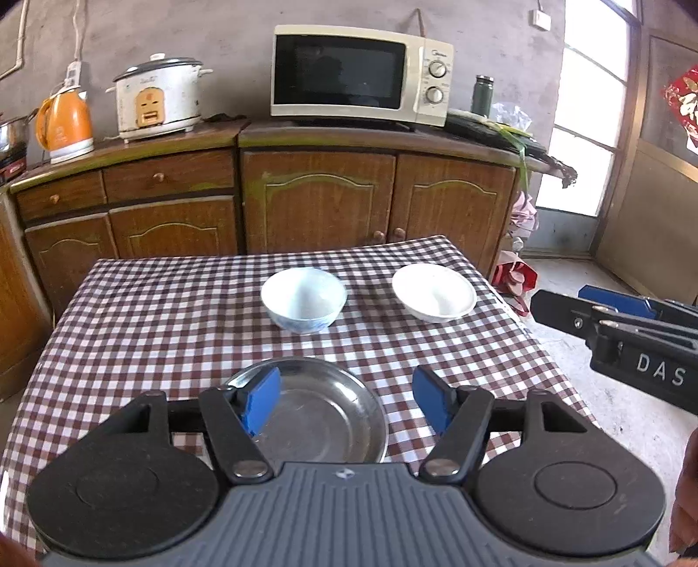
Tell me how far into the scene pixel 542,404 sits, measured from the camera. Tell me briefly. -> Measured from the camera, pixel 542,404 is 8 cm away.
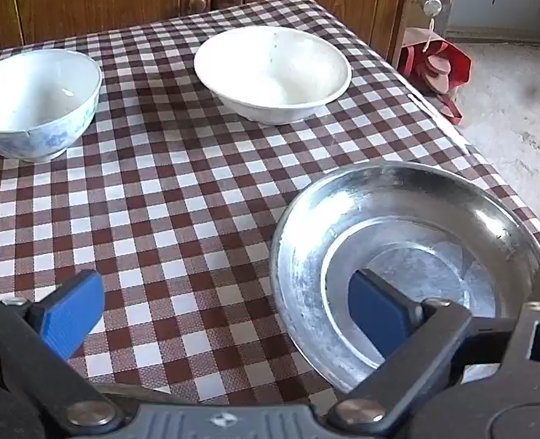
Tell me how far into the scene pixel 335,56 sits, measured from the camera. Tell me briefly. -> Measured from the camera, pixel 335,56 is 44 cm away.
